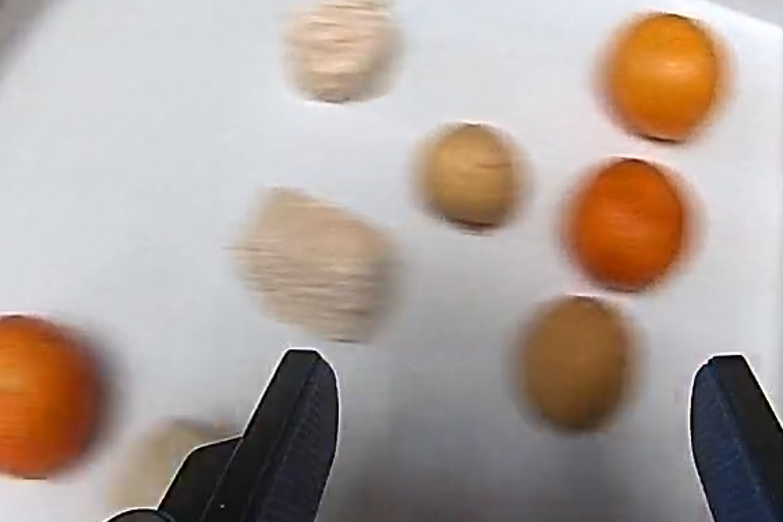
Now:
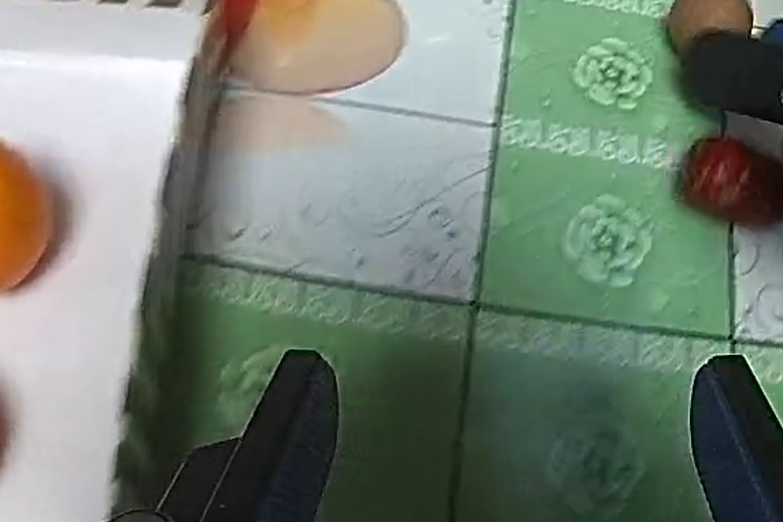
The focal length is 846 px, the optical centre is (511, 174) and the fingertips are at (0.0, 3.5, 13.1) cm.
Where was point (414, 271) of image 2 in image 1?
out of view
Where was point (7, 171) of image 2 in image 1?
[720, 53]
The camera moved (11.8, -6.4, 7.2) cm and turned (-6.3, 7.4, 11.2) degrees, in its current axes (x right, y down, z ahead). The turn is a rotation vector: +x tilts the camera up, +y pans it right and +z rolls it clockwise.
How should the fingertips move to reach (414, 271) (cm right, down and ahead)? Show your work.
Same point in image 1: out of view, so can't triangulate
Depth by eye: about 18.2 cm
Right of the camera = (x - centre x) * depth / focal length = (414 - 511) * 18.2 / 846 = -2.1 cm
Down from the camera = (y - centre y) * depth / focal length = (271 - 174) * 18.2 / 846 = 2.1 cm
Offset = (right, down, depth) - fingertips = (-2.1, 2.1, 18.2) - (0.0, 3.5, 13.1) = (-2.1, -1.4, 5.1) cm
Is that point where the fingertips would close? no
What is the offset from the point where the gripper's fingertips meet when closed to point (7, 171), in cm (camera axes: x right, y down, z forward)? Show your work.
Same point in image 1: (720, 53)
Lens distortion: too large to triangulate
Depth by eye: about 14.8 cm
Right of the camera: about -10.1 cm
Down from the camera: about -0.1 cm
Offset = (right, down, depth) - fingertips = (-10.1, -0.1, 14.8) - (0.0, 3.5, 13.1) = (-10.1, -3.6, 1.7) cm
Is that point where the fingertips would close? no
